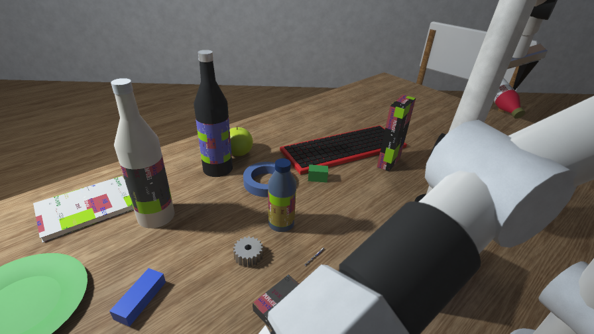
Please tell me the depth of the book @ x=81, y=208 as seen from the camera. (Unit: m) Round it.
About 0.72 meters.
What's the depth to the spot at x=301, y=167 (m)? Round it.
About 0.88 meters.
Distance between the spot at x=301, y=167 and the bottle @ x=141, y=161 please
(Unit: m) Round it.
About 0.40 meters.
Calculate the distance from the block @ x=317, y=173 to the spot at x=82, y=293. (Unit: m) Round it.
About 0.53 meters.
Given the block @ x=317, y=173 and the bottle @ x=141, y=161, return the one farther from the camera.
The block.
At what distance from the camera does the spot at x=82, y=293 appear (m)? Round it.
About 0.55 meters.
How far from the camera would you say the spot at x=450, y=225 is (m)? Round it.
About 0.23 meters.
